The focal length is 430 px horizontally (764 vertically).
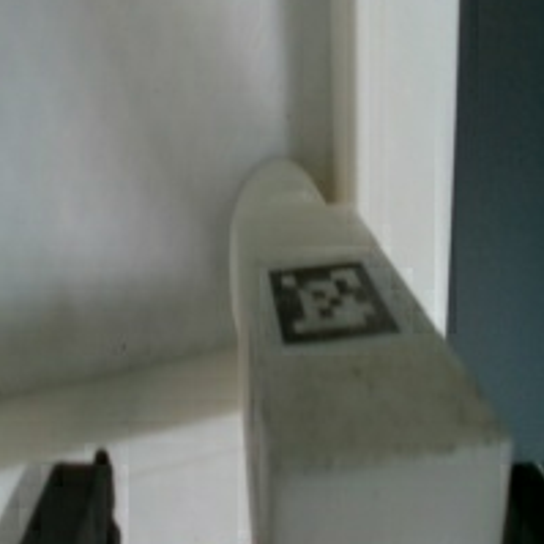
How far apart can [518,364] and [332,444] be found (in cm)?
14.6

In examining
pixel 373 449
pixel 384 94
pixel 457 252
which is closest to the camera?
pixel 373 449

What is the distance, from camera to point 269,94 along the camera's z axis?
13.4cm

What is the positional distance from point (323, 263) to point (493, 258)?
0.099m

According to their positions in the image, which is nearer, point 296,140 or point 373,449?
point 373,449

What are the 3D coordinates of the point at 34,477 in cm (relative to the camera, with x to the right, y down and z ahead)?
(-4.1, 2.0, 7.4)

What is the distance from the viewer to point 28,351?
138mm

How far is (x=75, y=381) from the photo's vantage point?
0.469ft

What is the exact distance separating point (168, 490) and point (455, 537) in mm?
89

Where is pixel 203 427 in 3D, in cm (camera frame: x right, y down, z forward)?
(-2.0, 2.5, 12.5)

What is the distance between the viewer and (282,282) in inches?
3.38

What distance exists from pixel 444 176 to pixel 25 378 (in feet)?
0.438

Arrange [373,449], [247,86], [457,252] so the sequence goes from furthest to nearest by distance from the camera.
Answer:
1. [457,252]
2. [247,86]
3. [373,449]

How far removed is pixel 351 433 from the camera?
0.191 ft

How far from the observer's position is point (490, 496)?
0.058 metres

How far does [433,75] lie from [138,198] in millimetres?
88

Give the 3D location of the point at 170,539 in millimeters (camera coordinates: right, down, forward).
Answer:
(-30, 45, 130)

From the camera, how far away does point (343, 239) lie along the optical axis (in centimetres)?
10.0

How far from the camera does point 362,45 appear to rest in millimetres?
109

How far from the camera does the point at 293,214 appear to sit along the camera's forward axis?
112mm

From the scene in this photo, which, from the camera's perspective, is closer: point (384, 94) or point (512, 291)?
point (384, 94)

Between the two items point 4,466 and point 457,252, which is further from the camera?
point 457,252
